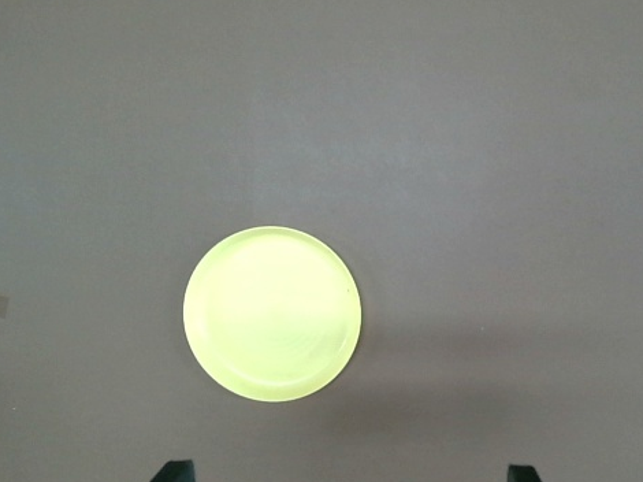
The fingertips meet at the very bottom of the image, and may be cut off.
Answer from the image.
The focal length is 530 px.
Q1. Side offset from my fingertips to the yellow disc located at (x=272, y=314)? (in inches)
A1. Left 4.4 inches

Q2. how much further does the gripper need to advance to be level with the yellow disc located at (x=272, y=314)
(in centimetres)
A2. 40.5 centimetres

